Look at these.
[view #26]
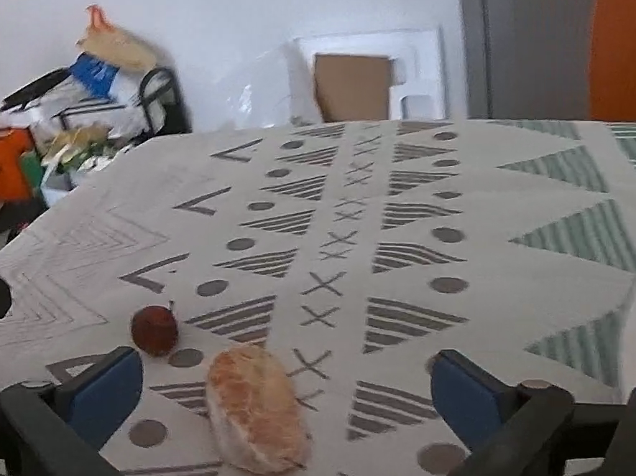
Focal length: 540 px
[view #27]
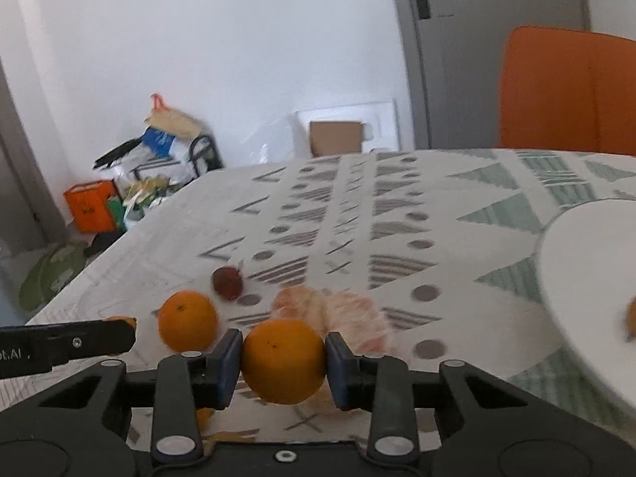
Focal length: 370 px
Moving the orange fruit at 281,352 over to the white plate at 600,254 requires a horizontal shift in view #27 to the right.
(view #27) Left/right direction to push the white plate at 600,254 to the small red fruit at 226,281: left.
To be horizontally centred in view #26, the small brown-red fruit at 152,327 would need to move right.
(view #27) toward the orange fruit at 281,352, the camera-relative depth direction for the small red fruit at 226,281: closer
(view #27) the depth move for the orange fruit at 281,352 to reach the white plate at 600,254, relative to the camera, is farther
